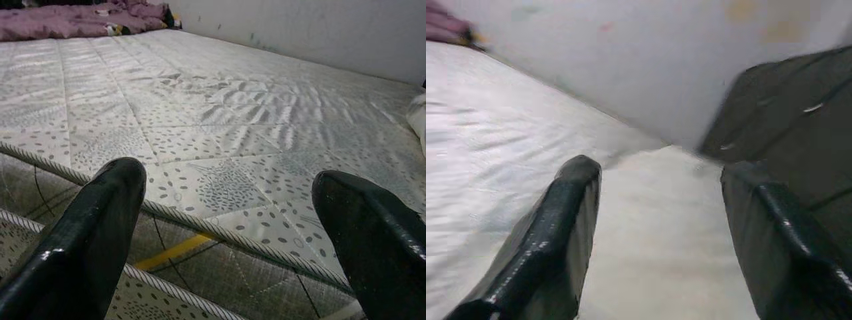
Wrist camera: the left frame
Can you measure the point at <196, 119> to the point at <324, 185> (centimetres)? 37.8
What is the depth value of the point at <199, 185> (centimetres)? 29.8
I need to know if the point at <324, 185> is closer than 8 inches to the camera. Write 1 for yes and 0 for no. 1
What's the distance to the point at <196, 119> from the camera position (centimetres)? 45.8
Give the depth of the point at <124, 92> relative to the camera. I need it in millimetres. 511
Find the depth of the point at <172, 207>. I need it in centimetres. 26.4
